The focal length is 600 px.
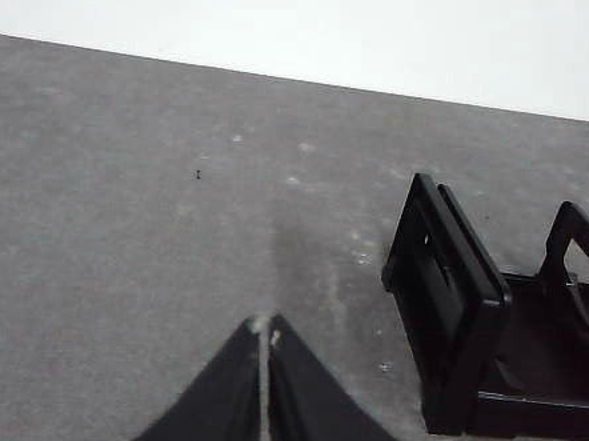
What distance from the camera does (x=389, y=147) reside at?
1.937 feet

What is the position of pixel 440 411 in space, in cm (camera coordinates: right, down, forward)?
(6.7, 8.8, 29.0)

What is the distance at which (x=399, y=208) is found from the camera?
482 millimetres

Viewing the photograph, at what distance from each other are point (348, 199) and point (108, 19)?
0.395 metres

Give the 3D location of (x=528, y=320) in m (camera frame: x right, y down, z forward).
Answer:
(0.140, 0.060, 0.376)

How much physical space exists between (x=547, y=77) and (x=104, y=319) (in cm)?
62.9

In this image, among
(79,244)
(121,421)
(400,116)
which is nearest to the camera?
(121,421)

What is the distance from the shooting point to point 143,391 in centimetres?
28.1

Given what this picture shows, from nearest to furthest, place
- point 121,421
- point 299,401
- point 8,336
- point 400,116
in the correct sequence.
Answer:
point 299,401
point 121,421
point 8,336
point 400,116

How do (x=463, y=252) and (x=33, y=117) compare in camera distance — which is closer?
(x=463, y=252)

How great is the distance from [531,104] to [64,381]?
0.662 meters

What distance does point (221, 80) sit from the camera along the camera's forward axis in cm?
67.5

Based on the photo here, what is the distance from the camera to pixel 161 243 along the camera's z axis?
38.4 cm

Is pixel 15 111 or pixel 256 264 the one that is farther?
pixel 15 111

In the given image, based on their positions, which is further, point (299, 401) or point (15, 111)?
point (15, 111)

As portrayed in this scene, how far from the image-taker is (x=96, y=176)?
44.3 centimetres

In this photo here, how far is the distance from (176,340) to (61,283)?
0.077 metres

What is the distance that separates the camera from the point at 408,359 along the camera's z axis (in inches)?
13.12

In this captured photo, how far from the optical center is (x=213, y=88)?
25.57 inches

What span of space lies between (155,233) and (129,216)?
26 millimetres

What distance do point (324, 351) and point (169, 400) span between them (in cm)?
8.7

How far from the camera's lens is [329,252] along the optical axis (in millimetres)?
410

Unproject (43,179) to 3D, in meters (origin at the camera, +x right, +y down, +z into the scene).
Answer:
(-0.180, -0.030, 0.426)
